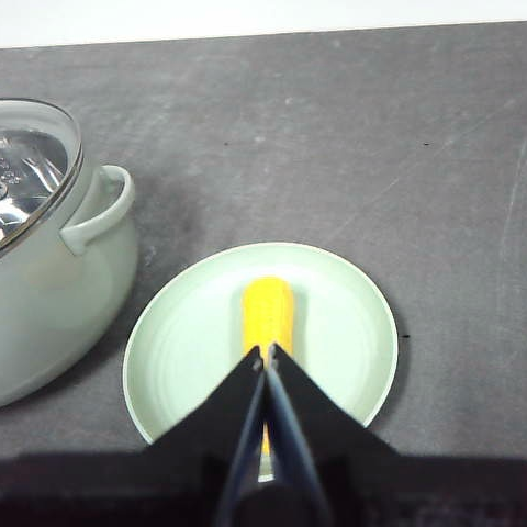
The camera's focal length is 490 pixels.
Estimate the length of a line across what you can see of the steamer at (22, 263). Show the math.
Actual size ≈ 25.0 cm
Endpoints: (22, 99), (22, 397)
Size in pixels = 397 - 99 = 298 px
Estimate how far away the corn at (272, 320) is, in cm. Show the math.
Actual size ≈ 3.6 cm
Endpoints: (243, 320), (292, 320)
Size in pixels = 292 - 243 = 49 px
Distance from the camera = focal length · actual size / size in pixels = 490 · 3.6 / 49 = 36.0 cm
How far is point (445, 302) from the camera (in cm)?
38.9
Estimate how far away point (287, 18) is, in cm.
75.3
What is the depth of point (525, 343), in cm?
35.4
